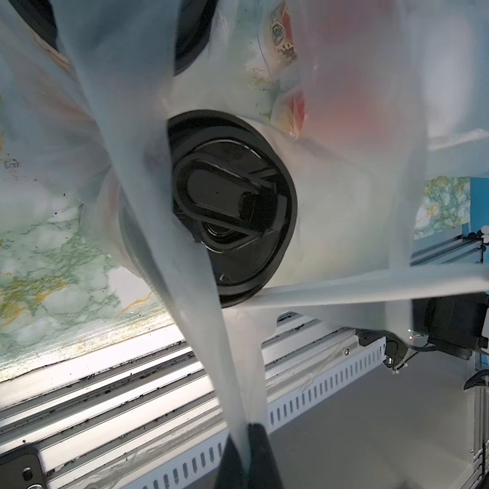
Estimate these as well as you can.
In camera terms, does the TCP go up or down to point at the black lid located at (233, 188)?
up
What's the remaining forward stroke to the black lid located at (233, 188)? I need it in centimeters. Roughly is fine. Write numbers in words.
eight centimetres
